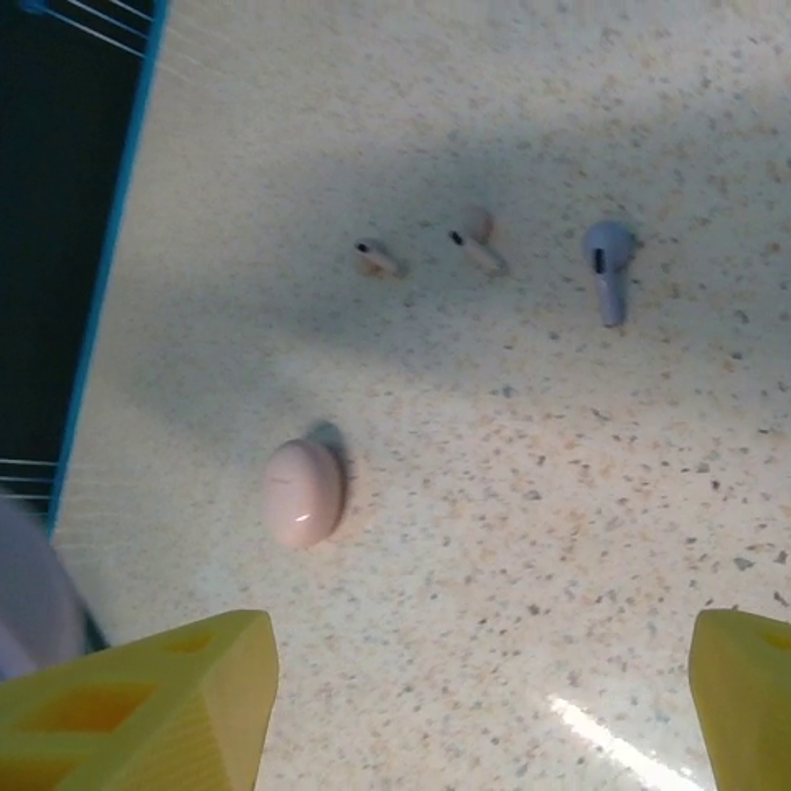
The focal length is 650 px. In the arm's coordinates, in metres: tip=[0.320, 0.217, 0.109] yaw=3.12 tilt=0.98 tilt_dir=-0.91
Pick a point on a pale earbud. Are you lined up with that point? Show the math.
Pale earbud: pixel (610, 246)
Spot straight below the gripper: (748, 603)
Offset right in the image ≈ -0.024 m
Offset up in the image ≈ 0.103 m
Image right, in the arm's axes = (cos(yaw), sin(yaw)) = (cos(3.12), sin(3.12)) = (-1.000, 0.022)
Image up, in the arm's axes = (-sin(yaw), cos(yaw)) = (-0.022, -1.000)
Move = offset right × image right + offset up × image up = -0.024 × (-1.000, 0.022) + 0.103 × (-0.022, -1.000) = (0.022, -0.104) m
Goal = tip + move = (0.320, 0.217) + (0.022, -0.104) = (0.342, 0.113) m
Length of the move = √(0.022² + (-0.104)²) = 0.106 m
Lined up (within 0.02 m)? 0.106 ≥ 0.02, so no
